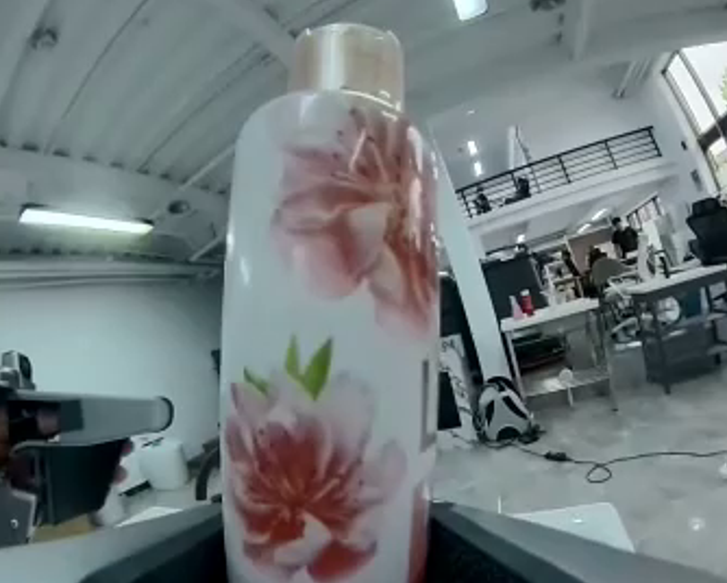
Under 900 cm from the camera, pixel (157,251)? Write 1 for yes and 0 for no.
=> 1
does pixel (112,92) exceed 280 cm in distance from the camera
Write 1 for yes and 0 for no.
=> 0
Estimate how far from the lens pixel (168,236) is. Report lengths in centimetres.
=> 357.8 cm
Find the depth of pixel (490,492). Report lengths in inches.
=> 61.5 in
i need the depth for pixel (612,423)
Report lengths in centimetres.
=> 178.9 cm
